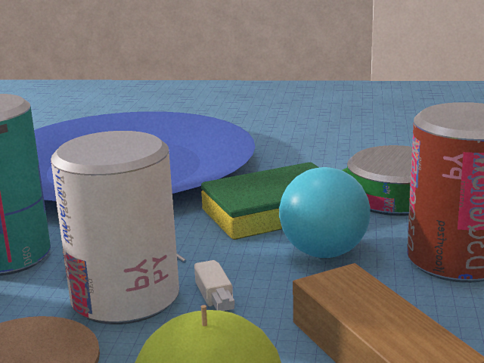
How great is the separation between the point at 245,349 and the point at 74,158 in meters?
0.179

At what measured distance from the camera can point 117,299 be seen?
486mm

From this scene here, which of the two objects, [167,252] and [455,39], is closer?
[167,252]

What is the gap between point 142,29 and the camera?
3141mm

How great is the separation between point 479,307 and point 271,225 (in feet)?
0.587

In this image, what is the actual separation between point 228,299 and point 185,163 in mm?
281

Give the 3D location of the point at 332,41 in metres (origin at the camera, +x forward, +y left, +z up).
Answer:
(2.968, -0.349, 0.541)

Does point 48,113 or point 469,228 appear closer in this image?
point 469,228

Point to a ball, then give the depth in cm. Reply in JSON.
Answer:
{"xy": [324, 212], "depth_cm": 53.5}

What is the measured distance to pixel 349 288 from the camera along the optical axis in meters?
0.468

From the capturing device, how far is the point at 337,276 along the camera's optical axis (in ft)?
1.581

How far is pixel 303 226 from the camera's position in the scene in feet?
1.774

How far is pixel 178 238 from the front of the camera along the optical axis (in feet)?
2.008

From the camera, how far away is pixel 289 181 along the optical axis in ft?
2.123

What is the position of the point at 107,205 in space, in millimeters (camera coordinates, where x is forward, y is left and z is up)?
(462, 81, -14)

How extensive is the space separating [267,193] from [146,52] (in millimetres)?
2639

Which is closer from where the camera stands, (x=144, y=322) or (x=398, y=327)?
(x=398, y=327)

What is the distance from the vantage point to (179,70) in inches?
124.70
